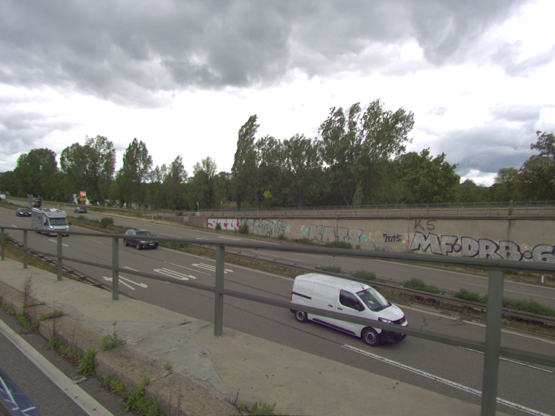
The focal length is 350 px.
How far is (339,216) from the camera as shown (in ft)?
128

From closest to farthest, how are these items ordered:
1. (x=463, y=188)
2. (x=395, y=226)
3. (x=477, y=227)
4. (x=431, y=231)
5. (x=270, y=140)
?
(x=477, y=227), (x=431, y=231), (x=395, y=226), (x=463, y=188), (x=270, y=140)

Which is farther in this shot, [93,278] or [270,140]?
[270,140]

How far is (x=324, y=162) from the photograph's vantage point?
5272 centimetres

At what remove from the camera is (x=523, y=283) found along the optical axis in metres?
24.7

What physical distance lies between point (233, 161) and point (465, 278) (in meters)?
53.0

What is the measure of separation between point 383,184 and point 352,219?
59.2 feet

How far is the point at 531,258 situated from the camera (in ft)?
89.5

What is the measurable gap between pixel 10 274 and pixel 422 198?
41.3 m

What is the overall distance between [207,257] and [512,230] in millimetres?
25231

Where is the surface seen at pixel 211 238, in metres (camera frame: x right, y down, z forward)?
(-8.36, 3.75, 43.98)

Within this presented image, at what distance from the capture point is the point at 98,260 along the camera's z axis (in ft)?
86.5

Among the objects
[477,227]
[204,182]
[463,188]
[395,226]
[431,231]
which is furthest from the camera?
[204,182]

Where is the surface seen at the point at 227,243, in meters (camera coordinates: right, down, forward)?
(-5.63, 3.94, 39.01)

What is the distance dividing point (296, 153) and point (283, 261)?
83.3 feet

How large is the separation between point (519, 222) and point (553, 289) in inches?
241

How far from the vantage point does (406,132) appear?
172 ft

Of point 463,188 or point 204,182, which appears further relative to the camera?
point 204,182

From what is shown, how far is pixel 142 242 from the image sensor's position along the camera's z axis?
34.0m

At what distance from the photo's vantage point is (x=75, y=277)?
20.9 meters

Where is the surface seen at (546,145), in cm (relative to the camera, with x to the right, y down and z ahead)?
(2656, -604, 3439)

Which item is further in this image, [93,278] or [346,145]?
[346,145]

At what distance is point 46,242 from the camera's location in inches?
1368
